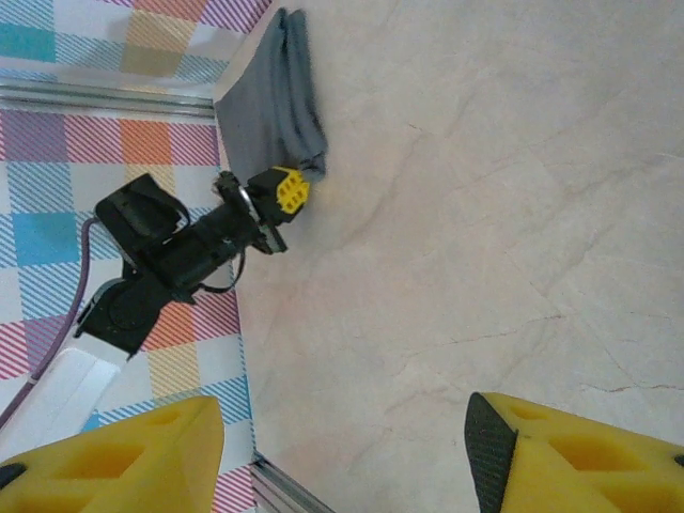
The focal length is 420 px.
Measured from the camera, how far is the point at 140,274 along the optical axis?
415 millimetres

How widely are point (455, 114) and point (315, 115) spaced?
0.213m

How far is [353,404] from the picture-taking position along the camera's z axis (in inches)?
19.61

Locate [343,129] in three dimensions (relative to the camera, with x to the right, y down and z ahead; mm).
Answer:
(7, -141, 461)

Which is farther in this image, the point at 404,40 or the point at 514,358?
the point at 404,40

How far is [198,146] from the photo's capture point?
854 millimetres

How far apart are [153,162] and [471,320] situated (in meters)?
0.696

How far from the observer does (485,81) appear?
0.309 meters

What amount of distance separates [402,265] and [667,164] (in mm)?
220

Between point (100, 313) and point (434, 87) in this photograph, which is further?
point (100, 313)

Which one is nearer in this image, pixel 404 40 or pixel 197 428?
pixel 197 428

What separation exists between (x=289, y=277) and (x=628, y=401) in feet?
1.432

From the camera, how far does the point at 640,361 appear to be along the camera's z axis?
241 millimetres

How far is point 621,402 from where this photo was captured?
0.252 metres

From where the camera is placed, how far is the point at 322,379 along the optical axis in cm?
55.3

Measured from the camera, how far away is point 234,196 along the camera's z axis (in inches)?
17.75

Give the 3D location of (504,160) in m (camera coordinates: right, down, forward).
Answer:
(0.121, -0.070, 0.302)
